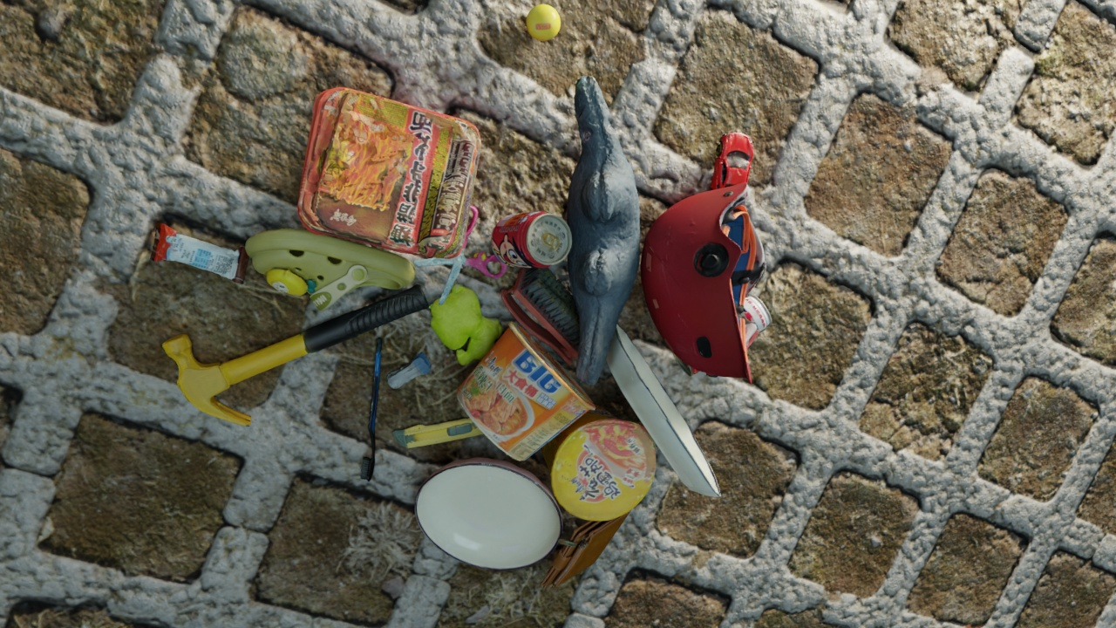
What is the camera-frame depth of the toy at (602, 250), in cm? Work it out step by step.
Edge pixels: (594, 78), (592, 385)
Real size across the view: about 37.0 cm
Size in the image = sqrt((594 - 592)^2 + (385 - 78)^2) = 307 px
Focal length: about 800 px
Distance from the camera = focal length * real size / size in the image = 800 * 37.0 / 307 = 96.4 cm
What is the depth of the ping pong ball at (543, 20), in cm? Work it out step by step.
Edge pixels: (543, 4), (543, 41)
Real size across the view: about 4.4 cm
Size in the image = 41 - 4 = 37 px
Distance from the camera = focal length * real size / size in the image = 800 * 4.4 / 37 = 95.1 cm
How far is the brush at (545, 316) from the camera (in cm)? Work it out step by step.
Edge pixels: (502, 289), (575, 361)
Real size across the view: about 13.0 cm
Size in the image = sqrt((575 - 502)^2 + (361 - 289)^2) = 103 px
Distance from the camera = focal length * real size / size in the image = 800 * 13.0 / 103 = 101.0 cm
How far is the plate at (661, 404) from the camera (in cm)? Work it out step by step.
Edge pixels: (612, 340), (716, 497)
Real size across the view: about 24.3 cm
Size in the image = sqrt((716 - 612)^2 + (497 - 340)^2) = 188 px
Distance from the camera = focal length * real size / size in the image = 800 * 24.3 / 188 = 103.4 cm
